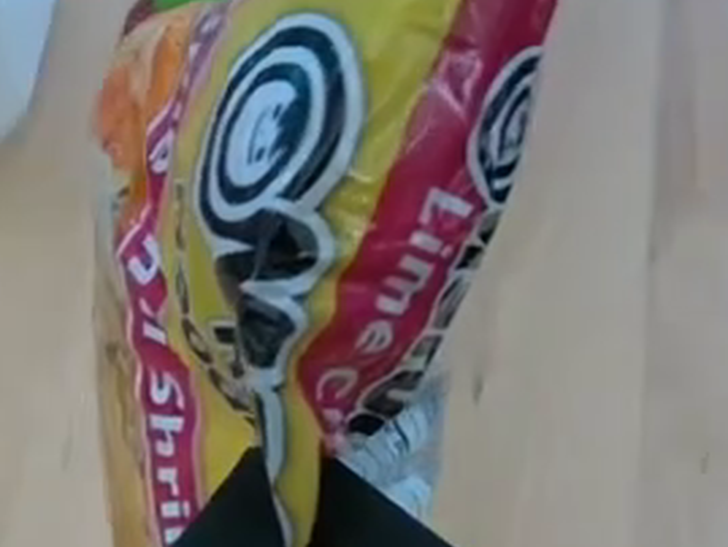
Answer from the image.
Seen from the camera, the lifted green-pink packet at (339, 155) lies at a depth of 90 mm.
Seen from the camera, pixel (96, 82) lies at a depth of 329 mm.
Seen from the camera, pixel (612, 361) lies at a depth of 302 mm.
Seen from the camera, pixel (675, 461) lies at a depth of 290 mm.
